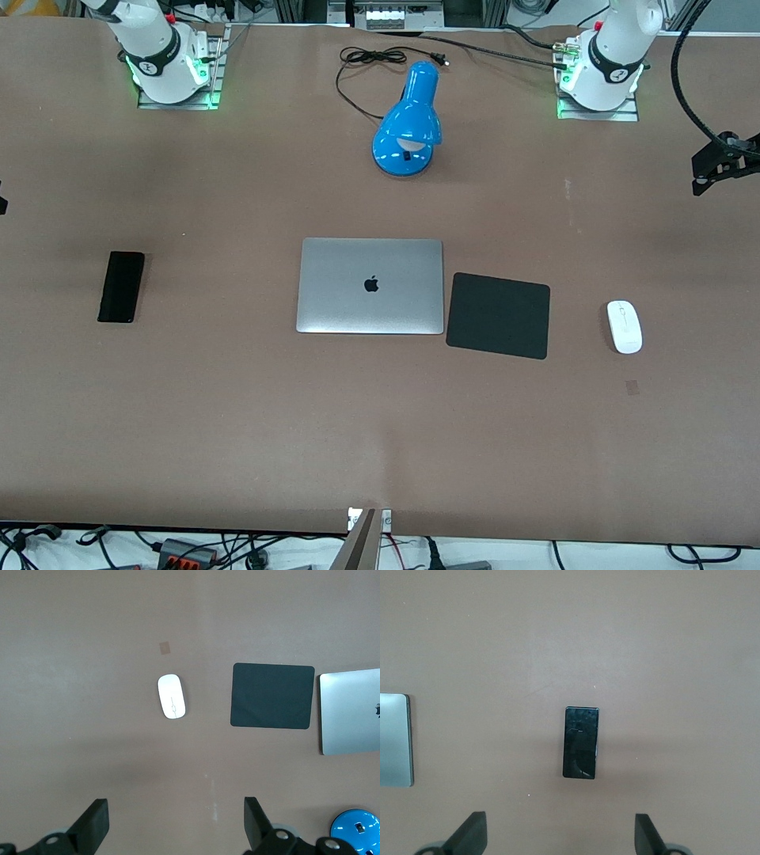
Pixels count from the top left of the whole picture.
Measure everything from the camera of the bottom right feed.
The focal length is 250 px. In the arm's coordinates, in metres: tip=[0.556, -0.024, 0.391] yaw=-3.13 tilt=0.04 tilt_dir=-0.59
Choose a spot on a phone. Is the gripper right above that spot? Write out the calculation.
Phone: at (581, 742)
Spot straight below the gripper: (579, 739)
Gap right in the picture ≈ 0.004 m
Gap up in the picture ≈ -0.007 m
Picture right, in the arm's axes = (cos(yaw), sin(yaw)) = (cos(-3.13), sin(-3.13)) = (-1.000, -0.012)
Picture up, in the arm's axes = (-sin(yaw), cos(yaw)) = (0.012, -1.000)
Move = gap right * picture right + gap up * picture up = 0.004 * (-1.000, -0.012) + (-0.007) * (0.012, -1.000) = (-0.004, 0.007) m
New position = tip + move = (0.556, -0.024) + (-0.004, 0.007) = (0.552, -0.017) m
Distance to move = sqrt((-0.004)^2 + 0.007^2) = 0.008 m
Lined up (within 0.02 m)? 0.008 < 0.02, so yes
